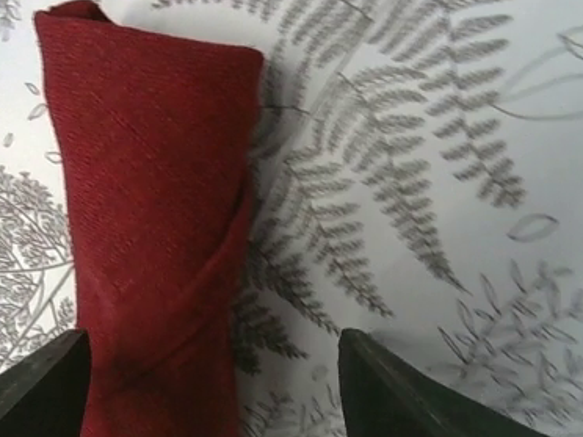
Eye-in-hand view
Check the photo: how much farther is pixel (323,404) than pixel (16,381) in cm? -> approx. 6.3 cm
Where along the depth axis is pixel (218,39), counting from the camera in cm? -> approx. 15.6 cm
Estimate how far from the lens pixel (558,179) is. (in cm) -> approx. 13.7 cm
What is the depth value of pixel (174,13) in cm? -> approx. 15.8 cm
